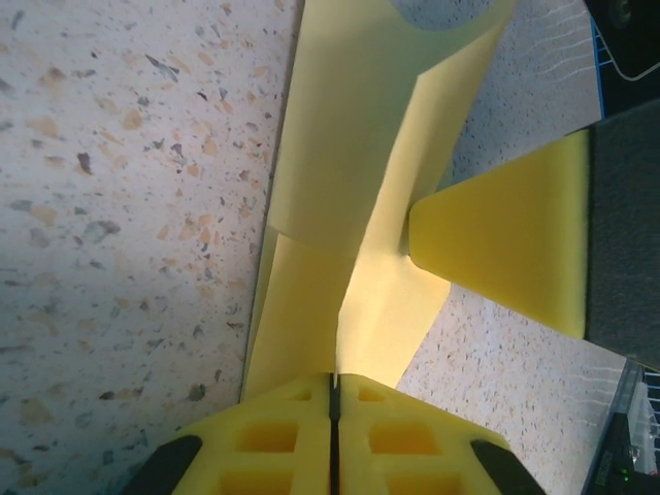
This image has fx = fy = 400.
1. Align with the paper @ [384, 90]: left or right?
right
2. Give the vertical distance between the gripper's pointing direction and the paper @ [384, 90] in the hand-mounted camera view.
up: 0.059 meters
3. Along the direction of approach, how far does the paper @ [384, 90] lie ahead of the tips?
0.070 meters
